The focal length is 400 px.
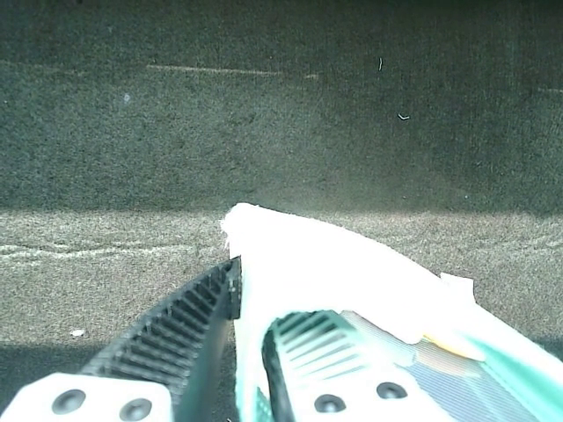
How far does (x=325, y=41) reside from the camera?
206mm

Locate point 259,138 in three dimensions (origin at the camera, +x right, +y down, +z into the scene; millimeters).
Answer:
(-7, -37, 215)

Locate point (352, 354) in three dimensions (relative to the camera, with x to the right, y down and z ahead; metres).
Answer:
(0.018, 0.033, 0.090)

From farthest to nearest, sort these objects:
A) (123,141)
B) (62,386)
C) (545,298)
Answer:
1. (545,298)
2. (123,141)
3. (62,386)

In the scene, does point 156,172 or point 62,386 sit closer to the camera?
point 62,386

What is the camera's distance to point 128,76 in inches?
7.93

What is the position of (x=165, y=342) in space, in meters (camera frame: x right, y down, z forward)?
(-0.025, 0.032, 0.093)

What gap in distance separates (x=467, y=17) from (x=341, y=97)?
0.252 feet

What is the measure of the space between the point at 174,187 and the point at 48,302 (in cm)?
9.9

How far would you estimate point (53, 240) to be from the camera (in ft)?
0.720

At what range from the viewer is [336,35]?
0.206 metres

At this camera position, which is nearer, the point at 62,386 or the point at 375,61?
the point at 62,386

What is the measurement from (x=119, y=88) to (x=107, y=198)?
0.058m

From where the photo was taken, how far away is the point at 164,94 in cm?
20.5

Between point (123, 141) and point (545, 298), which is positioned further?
point (545, 298)

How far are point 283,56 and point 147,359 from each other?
0.165 metres

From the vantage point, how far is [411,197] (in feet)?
0.760

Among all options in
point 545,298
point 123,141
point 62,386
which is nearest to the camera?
point 62,386

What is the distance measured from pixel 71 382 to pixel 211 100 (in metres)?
0.161

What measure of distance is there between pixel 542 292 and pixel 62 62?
1.011 feet

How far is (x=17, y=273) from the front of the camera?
8.76 inches

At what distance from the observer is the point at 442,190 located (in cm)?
23.2

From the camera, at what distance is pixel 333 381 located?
7.8cm
